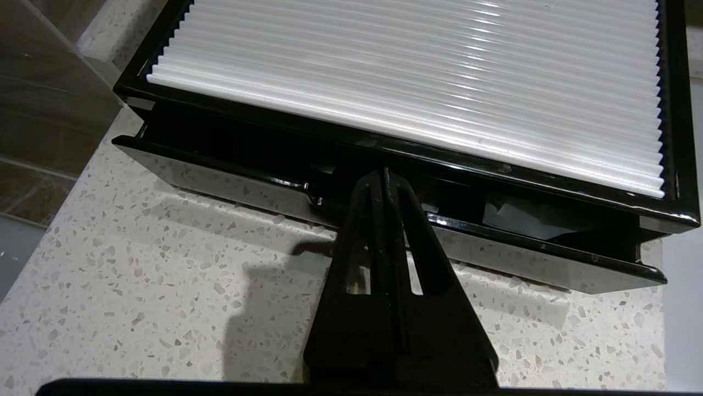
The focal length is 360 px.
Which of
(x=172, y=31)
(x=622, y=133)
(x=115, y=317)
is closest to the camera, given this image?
(x=622, y=133)

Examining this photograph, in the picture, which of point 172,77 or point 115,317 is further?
point 115,317

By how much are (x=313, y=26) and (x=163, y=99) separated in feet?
0.220

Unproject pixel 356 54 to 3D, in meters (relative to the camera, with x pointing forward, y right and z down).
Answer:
(0.143, 0.002, -0.059)

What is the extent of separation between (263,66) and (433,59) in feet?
0.221

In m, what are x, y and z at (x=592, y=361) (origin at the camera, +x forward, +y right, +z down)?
(0.163, 0.111, 0.073)

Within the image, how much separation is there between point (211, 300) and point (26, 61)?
0.170 meters

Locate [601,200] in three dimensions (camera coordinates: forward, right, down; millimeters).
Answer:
(120, 85, 0)

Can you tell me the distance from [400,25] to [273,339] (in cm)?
15.1

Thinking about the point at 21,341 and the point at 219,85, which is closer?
the point at 219,85

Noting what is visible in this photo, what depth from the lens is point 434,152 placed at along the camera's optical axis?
12.6cm

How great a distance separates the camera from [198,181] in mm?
161

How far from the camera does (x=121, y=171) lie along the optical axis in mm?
202

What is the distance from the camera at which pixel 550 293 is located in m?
0.173

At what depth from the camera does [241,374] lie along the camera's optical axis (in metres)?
0.163

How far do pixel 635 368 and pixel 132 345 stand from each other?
235mm

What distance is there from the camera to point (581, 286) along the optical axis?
0.150 meters

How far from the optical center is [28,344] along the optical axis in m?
0.170

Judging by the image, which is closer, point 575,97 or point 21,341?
point 575,97

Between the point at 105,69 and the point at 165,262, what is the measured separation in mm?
108

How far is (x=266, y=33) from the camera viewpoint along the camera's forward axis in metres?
0.148

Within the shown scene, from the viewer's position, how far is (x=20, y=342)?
170 mm

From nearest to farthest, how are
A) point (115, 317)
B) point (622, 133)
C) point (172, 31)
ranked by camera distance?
point (622, 133) < point (172, 31) < point (115, 317)
